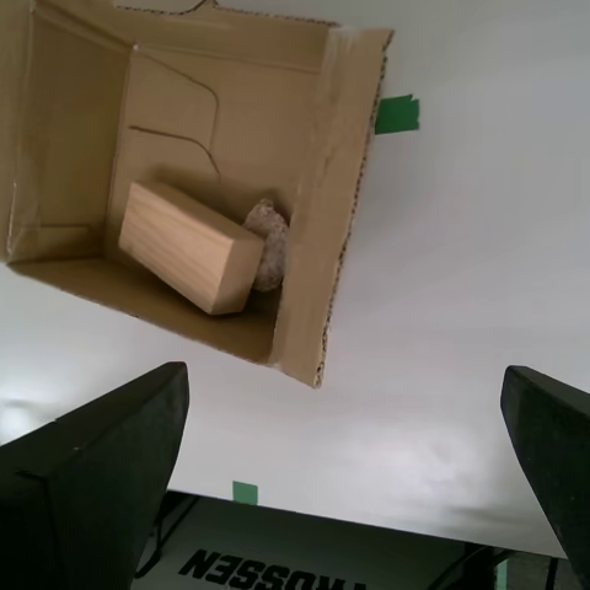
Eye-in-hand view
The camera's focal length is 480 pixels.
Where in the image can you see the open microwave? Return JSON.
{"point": null}

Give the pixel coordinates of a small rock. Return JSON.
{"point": [268, 243]}

